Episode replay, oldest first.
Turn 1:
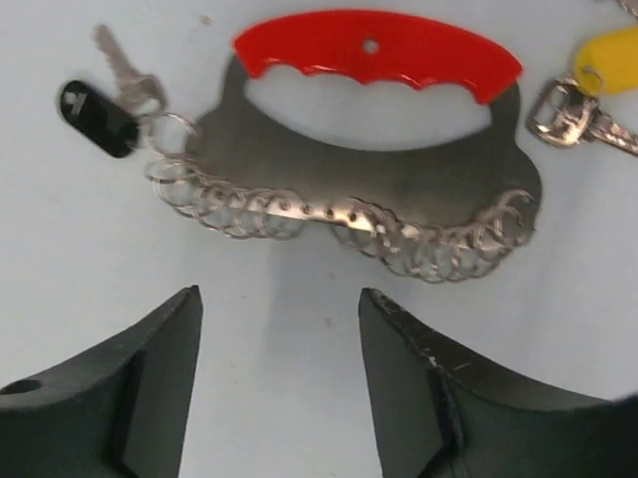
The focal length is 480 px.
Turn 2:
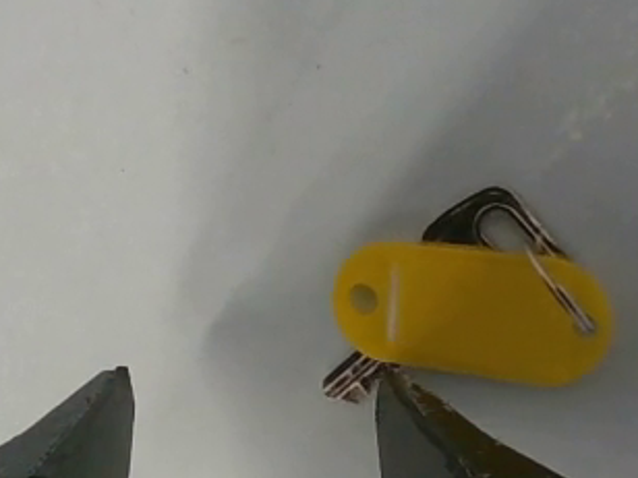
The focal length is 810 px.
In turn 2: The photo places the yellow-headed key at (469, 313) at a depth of 13.8 centimeters.
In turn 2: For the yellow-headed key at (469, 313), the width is 2.2 centimeters.
